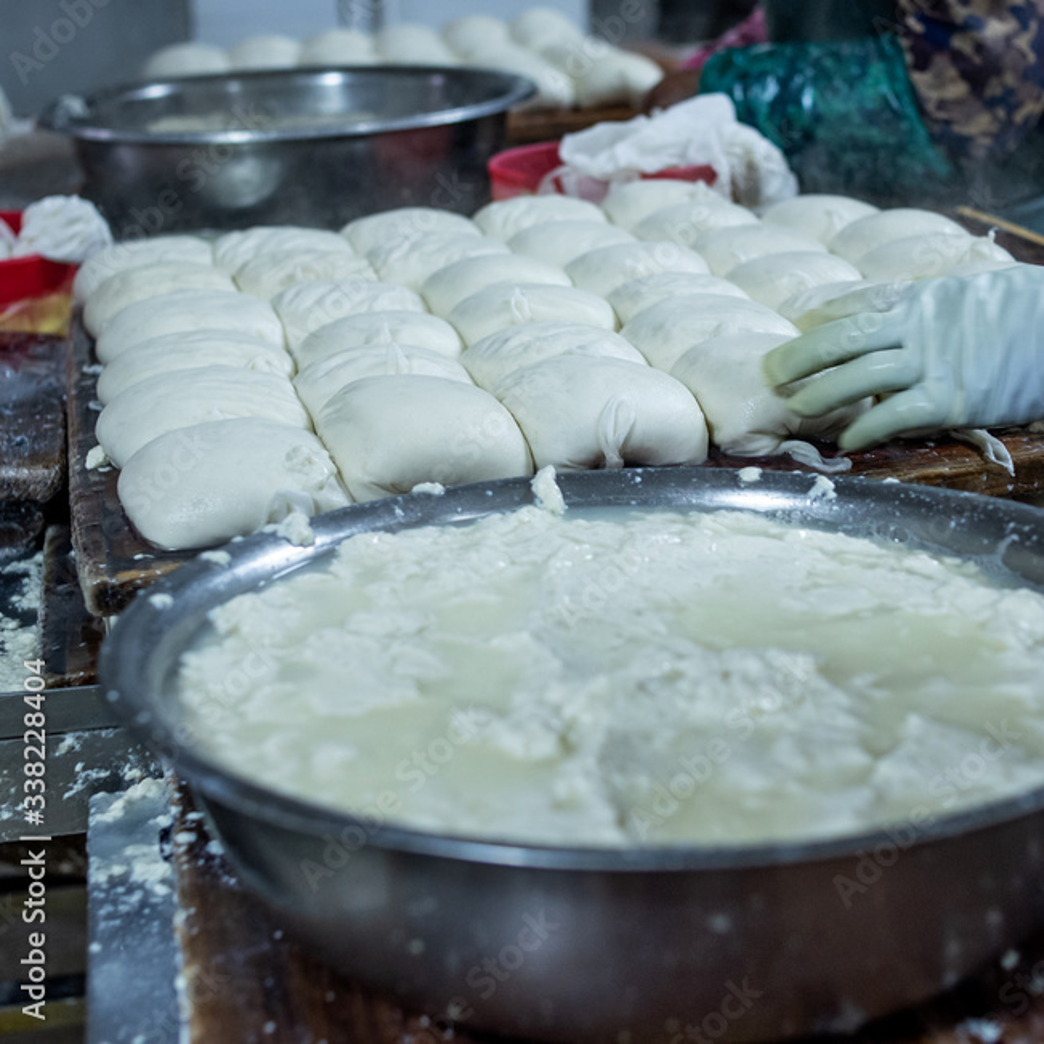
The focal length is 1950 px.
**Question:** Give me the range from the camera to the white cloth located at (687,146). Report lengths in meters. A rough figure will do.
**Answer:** about 1.8 m

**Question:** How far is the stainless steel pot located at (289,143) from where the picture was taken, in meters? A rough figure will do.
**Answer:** about 1.7 m

